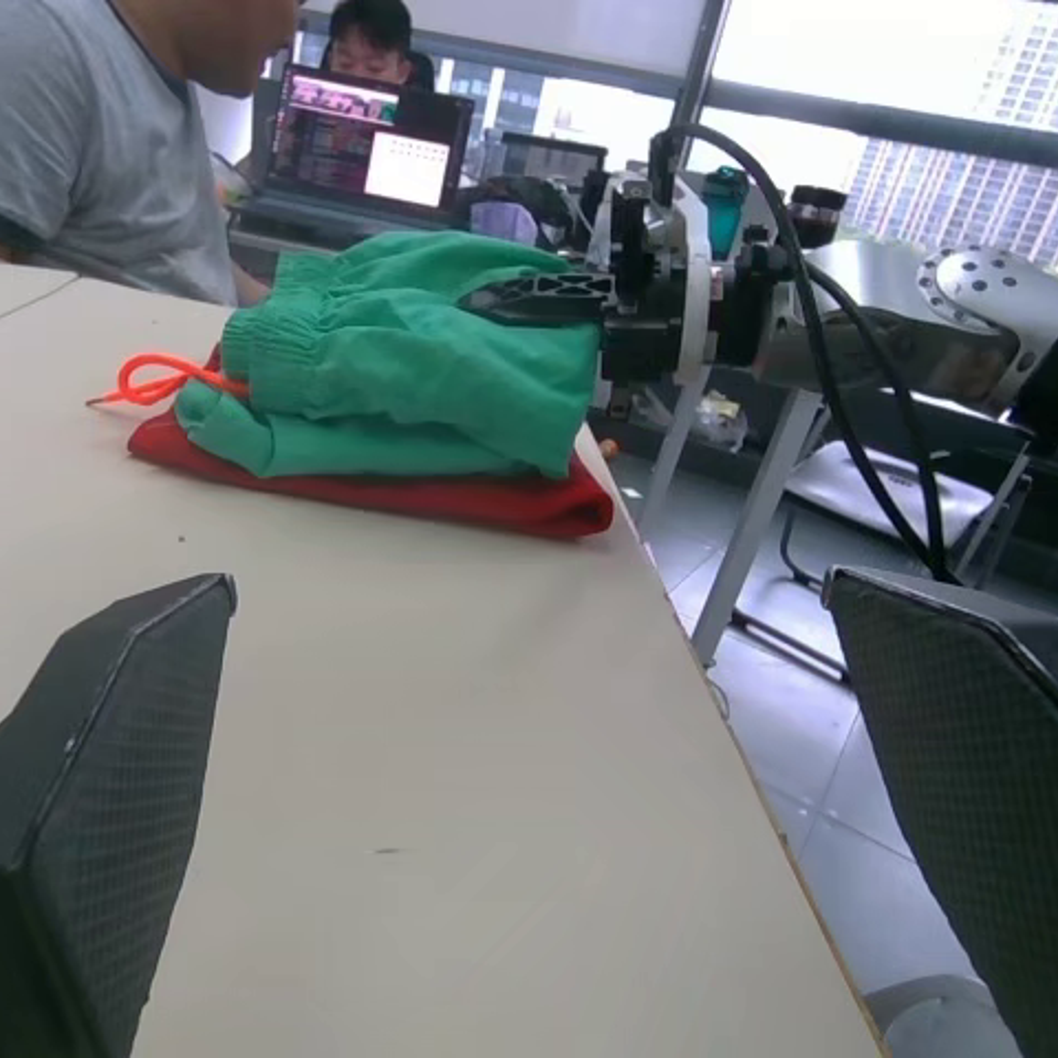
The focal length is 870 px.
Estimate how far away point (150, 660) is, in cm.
7.6
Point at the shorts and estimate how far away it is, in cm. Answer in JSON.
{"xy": [402, 351], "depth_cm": 38.1}
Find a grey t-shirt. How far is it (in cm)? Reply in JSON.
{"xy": [93, 133], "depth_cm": 82.8}
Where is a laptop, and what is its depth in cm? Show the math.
Location: (373, 150)
Opposite edges: (271, 142), (458, 178)
Size in the image = √((458 − 271)² + (178 − 142)²) = 190 px
Physical size ≈ 30.0 cm
Distance = focal length × physical size ÷ size in the image = 870 × 30.0 ÷ 190 = 137.4 cm
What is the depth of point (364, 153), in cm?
136.1
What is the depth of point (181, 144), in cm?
90.7
